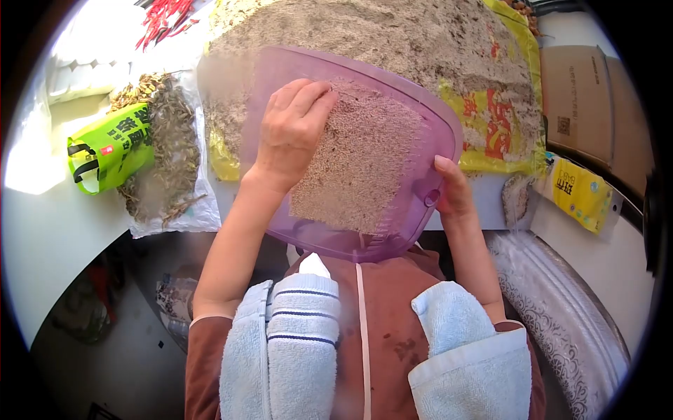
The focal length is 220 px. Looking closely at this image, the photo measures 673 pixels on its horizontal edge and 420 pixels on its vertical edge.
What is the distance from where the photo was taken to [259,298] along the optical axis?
0.716 ft

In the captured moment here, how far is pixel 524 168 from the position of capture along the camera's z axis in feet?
1.50

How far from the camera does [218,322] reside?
0.686ft

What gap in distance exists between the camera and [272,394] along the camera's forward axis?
0.376 feet

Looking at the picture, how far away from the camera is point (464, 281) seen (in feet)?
0.92

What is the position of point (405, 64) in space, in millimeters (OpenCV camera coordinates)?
(162, -344, 359)

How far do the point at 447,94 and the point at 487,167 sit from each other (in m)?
0.23

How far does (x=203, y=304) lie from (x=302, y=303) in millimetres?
166

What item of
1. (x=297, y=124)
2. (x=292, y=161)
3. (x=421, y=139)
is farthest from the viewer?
(x=421, y=139)

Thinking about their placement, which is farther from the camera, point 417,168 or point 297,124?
point 417,168

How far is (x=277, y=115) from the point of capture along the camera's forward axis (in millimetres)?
191

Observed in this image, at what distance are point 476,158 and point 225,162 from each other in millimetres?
642

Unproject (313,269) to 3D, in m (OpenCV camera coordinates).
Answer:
(-0.020, 0.053, 0.236)

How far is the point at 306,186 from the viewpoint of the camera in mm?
304

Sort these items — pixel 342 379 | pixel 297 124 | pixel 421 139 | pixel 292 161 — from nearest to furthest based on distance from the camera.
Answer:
pixel 342 379 → pixel 297 124 → pixel 292 161 → pixel 421 139

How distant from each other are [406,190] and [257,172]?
19.5 centimetres

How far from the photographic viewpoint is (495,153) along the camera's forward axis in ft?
1.50

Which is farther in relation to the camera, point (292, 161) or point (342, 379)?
point (292, 161)

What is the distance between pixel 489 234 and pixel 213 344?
0.85 m

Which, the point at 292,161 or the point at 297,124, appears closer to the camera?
the point at 297,124

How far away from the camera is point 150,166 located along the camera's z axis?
46.2 centimetres

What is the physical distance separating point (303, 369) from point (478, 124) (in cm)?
62.6

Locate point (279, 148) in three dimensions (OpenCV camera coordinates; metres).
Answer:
(-0.051, -0.073, 0.200)
